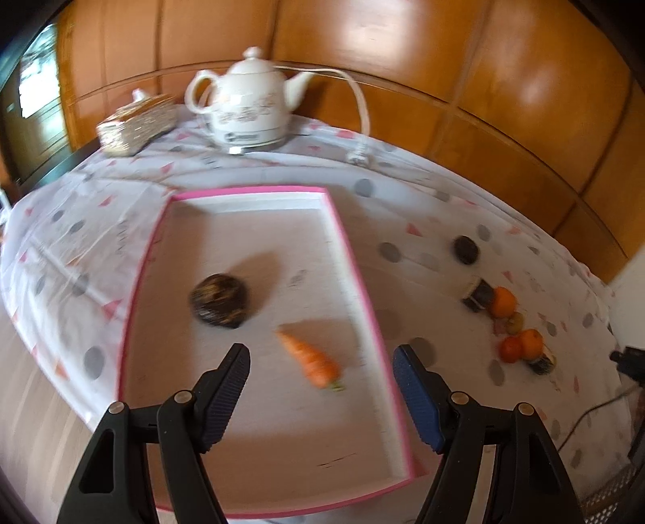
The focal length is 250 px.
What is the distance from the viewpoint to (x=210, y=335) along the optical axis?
0.592 feet

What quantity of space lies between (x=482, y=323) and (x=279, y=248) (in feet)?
0.804

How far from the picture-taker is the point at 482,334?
232mm

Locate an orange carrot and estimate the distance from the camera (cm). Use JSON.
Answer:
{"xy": [310, 358], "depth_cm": 16.7}

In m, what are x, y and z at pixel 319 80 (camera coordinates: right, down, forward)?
(-0.003, -0.404, 0.379)

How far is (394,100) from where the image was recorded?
37.0 centimetres

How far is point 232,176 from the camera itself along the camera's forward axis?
311mm

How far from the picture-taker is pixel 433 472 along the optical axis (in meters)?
0.138

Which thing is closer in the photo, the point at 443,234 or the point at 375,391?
the point at 375,391

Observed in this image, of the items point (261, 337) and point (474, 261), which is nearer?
point (261, 337)

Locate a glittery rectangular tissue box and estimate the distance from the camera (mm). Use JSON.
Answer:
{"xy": [136, 125], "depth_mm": 331}

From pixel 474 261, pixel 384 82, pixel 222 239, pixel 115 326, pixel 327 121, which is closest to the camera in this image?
pixel 115 326

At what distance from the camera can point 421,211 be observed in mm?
342

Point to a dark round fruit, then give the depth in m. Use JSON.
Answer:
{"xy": [219, 300], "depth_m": 0.174}

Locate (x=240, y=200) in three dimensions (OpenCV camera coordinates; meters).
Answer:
(-0.093, -0.094, 0.268)

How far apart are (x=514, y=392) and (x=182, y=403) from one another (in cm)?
30.2

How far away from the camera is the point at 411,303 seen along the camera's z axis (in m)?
0.238

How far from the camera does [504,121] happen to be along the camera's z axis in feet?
0.997

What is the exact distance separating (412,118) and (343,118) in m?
0.141

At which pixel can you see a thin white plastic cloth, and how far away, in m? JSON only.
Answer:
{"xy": [403, 210], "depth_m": 0.332}

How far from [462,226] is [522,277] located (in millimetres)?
145
